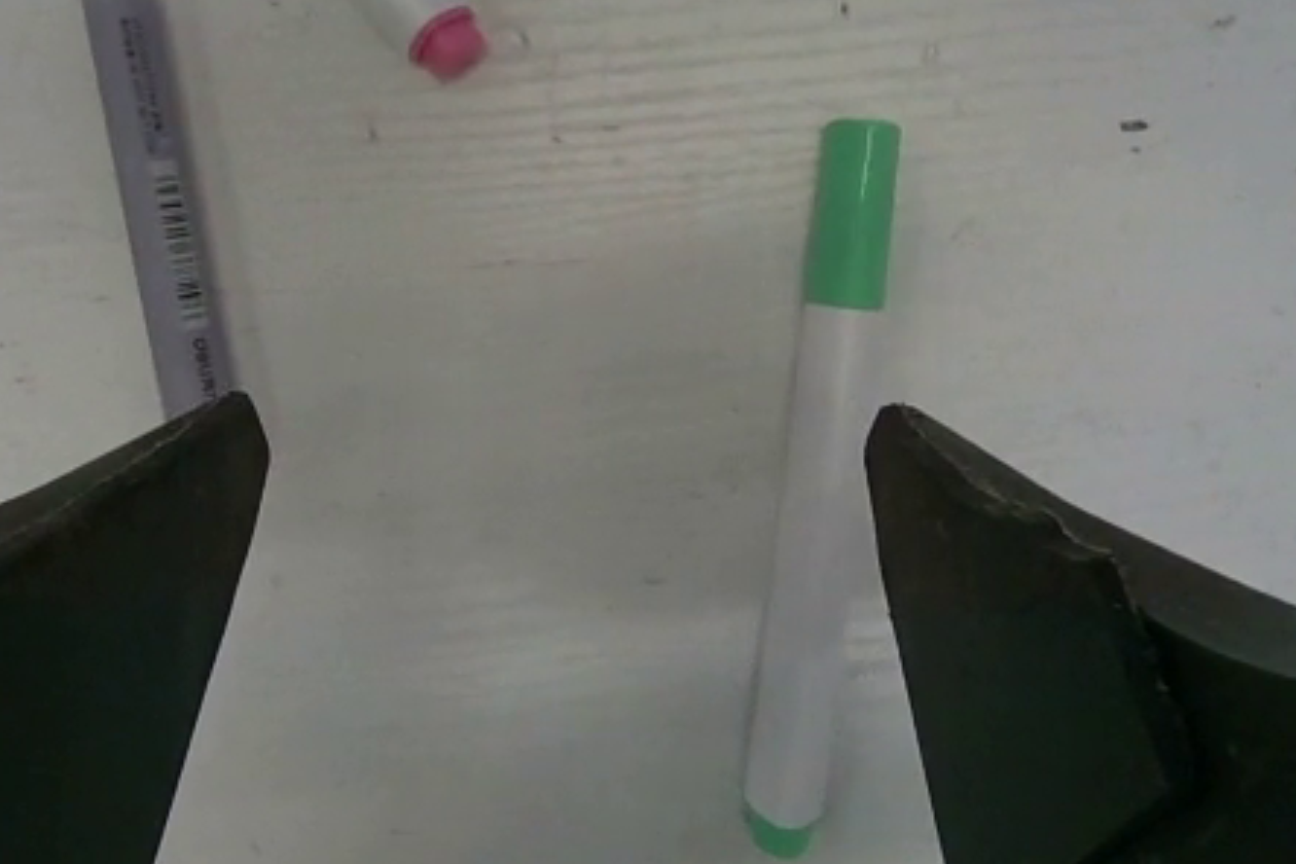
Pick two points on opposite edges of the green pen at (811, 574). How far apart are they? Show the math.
True span ≈ 12.5 cm
Edge pixels: (777, 857), (867, 121)
Span in pixels = √((867 − 777)² + (857 − 121)²) = 741 px
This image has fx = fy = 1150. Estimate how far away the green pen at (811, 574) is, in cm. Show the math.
Depth = focal length × true span ÷ span in pixels = 1150 × 12.5 ÷ 741 = 19.4 cm
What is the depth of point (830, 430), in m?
0.19
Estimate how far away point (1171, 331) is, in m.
0.19
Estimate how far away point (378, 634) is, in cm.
20.0
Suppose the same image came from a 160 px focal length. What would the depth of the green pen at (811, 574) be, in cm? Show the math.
Depth = focal length × true span ÷ span in pixels = 160 × 12.5 ÷ 741 = 2.7 cm
